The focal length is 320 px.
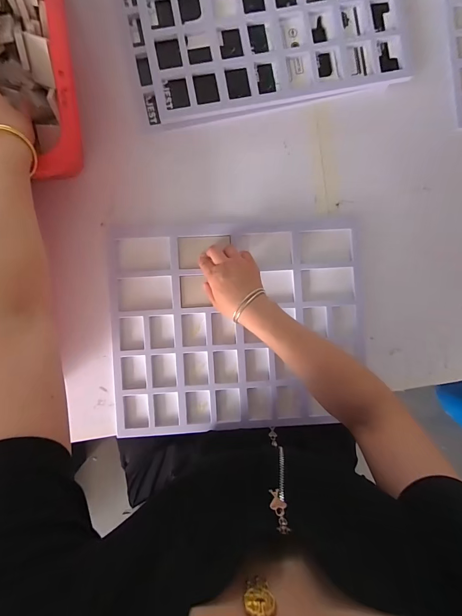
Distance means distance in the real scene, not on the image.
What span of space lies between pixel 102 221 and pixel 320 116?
41.3 centimetres

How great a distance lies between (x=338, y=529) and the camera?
0.43 meters

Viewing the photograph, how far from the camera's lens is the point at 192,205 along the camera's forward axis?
0.54 meters

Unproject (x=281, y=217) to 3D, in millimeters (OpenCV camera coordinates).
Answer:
(87, -156, 547)

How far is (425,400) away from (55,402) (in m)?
1.53

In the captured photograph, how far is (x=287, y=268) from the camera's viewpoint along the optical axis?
54.6cm

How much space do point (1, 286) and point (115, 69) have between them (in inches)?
17.49

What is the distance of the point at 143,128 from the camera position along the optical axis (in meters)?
0.53

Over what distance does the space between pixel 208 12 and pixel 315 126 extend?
251mm

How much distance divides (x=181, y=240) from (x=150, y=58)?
0.30 meters

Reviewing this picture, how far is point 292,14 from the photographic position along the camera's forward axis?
1.701ft

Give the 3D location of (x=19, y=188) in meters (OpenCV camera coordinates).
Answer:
(-0.228, -0.129, 0.343)

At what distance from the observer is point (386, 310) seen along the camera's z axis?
0.56 m

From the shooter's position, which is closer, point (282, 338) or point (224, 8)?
point (282, 338)

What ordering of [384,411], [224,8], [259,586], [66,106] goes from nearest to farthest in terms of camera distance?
[259,586], [384,411], [66,106], [224,8]

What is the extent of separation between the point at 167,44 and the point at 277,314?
47.8 centimetres

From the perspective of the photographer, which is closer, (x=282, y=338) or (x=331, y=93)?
(x=282, y=338)

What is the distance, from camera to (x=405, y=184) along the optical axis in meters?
0.56

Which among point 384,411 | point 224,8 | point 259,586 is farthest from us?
point 224,8

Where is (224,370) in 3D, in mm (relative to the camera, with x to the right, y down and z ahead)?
(-10, 106, 540)

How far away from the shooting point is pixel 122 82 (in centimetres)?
52.6

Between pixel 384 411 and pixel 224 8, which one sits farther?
pixel 224 8

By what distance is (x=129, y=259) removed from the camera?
53.9 centimetres
